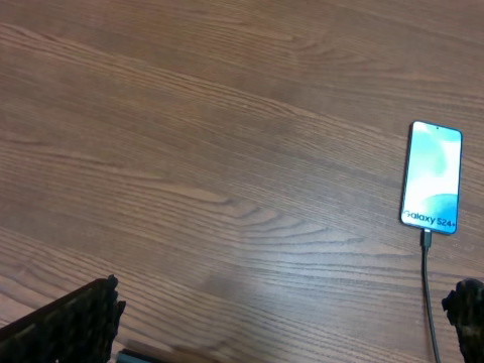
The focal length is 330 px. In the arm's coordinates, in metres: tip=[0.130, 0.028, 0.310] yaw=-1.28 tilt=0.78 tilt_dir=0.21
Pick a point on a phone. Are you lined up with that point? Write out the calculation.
Phone: pixel (432, 176)
Spot straight below the gripper: (251, 291)
Error right in the picture ≈ 0.246 m
Error up in the picture ≈ 0.156 m
Picture right, in the arm's axes = (cos(yaw), sin(yaw)) = (cos(-1.28), sin(-1.28)) = (0.287, -0.958)
Picture up, in the arm's axes = (-sin(yaw), cos(yaw)) = (0.958, 0.287)
Move = error right × picture right + error up × picture up = 0.246 × (0.287, -0.958) + 0.156 × (0.958, 0.287) = (0.220, -0.191) m
Target = tip + move = (0.130, 0.028) + (0.220, -0.191) = (0.350, -0.163) m
Distance to move = √(0.220² + (-0.191)²) = 0.291 m
Lined up (within 0.02 m)? 0.291 ≥ 0.02, so no
